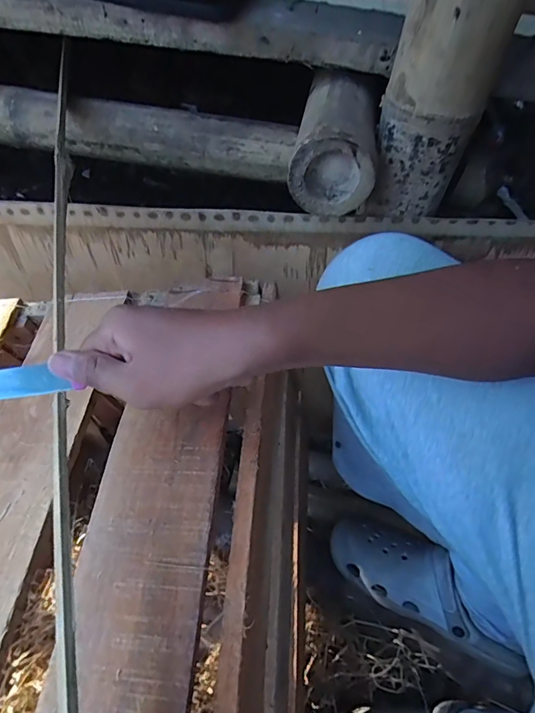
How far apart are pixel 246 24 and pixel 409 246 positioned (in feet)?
0.853

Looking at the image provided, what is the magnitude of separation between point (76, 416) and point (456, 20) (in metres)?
0.423

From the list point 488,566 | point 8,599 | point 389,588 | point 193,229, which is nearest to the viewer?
point 8,599

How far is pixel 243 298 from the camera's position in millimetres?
421

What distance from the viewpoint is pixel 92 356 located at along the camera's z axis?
10.83 inches

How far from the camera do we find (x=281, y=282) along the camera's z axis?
0.525 metres

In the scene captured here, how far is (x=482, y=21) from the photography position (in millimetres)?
320

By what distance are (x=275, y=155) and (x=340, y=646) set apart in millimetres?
613

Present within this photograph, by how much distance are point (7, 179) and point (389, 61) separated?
103.6cm

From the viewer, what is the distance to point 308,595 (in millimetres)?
577

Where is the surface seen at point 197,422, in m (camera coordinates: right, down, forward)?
(-0.054, 0.051, 0.340)

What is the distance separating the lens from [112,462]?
33.4 centimetres

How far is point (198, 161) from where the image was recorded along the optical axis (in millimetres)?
528

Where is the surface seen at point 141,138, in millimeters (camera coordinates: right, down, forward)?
(-150, -259, 521)

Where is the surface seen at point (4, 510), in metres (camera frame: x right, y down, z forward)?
(-0.195, 0.115, 0.327)

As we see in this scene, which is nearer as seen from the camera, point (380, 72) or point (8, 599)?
point (8, 599)

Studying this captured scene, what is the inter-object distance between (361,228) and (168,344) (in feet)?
0.957

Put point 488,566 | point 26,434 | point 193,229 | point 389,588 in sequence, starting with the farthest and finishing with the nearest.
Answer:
1. point 389,588
2. point 193,229
3. point 488,566
4. point 26,434

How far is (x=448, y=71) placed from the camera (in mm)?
338

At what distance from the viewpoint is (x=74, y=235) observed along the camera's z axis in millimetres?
516

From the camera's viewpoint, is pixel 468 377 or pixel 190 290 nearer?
pixel 468 377

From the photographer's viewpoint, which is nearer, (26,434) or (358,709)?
(26,434)

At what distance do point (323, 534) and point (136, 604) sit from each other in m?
0.422
